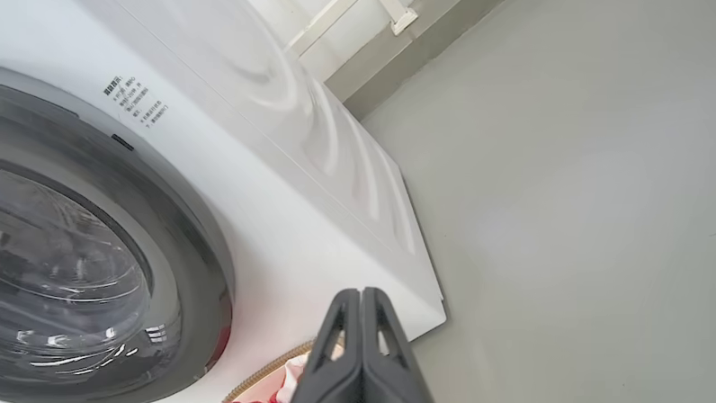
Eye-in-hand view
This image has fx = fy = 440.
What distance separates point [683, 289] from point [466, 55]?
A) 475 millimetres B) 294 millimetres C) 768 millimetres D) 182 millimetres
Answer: C)
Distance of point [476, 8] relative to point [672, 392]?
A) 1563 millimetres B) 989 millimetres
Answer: B)
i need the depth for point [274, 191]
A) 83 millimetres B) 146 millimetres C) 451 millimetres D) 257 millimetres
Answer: C)
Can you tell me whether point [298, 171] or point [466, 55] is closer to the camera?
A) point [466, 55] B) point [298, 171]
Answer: B)
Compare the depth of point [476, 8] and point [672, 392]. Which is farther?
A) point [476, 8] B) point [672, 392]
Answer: A)
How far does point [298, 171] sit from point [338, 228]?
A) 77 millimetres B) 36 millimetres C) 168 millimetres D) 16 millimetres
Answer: A)
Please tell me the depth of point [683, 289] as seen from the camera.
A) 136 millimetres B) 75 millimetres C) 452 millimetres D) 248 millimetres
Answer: C)
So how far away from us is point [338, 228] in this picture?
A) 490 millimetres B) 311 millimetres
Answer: A)
